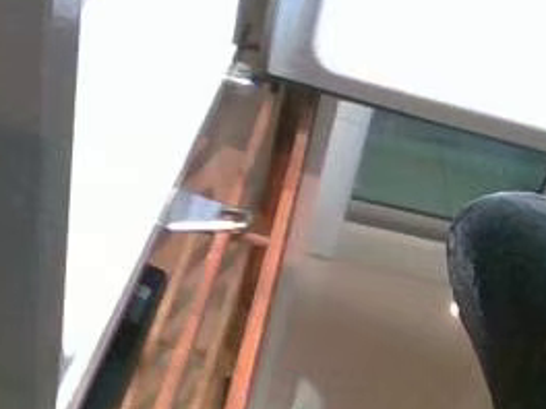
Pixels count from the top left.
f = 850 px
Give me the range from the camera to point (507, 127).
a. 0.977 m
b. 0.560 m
b
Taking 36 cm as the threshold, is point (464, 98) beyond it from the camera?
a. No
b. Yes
b
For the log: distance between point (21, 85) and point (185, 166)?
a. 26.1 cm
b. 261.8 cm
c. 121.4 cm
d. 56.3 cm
a
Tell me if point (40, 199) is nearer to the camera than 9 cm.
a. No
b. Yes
a
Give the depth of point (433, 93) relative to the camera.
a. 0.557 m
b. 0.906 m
a
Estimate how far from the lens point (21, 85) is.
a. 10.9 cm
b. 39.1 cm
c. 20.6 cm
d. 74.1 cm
c
